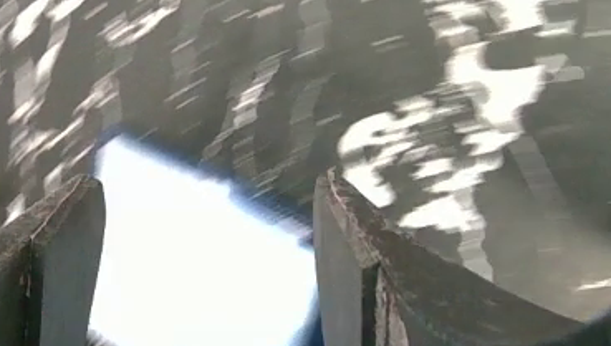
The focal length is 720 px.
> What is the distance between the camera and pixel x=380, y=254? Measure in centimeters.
9.9 cm, roughly.
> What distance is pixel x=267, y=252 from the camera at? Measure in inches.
It's 11.2 in away.
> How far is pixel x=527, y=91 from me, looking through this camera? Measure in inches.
9.8 in from the camera.
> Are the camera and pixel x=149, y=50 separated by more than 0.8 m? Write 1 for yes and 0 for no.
0
